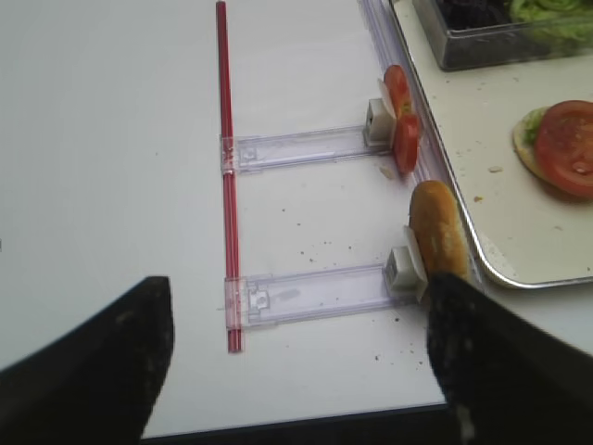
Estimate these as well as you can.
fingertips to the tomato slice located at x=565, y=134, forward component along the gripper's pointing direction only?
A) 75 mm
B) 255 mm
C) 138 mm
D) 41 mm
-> B
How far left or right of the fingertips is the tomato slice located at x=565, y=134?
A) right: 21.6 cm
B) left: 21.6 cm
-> A
